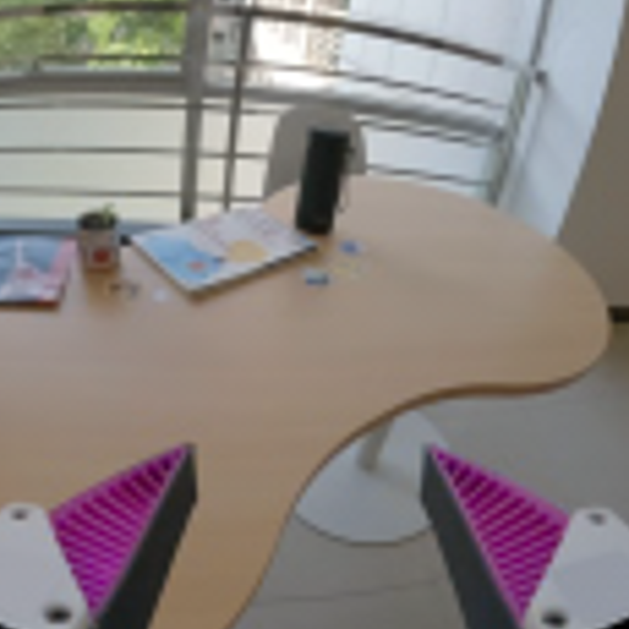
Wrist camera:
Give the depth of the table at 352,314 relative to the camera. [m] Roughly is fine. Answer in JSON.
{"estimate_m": 0.8}

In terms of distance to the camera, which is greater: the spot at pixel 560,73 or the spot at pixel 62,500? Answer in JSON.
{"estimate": "spot at pixel 560,73"}

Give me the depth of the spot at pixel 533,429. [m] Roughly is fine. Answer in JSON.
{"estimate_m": 1.7}

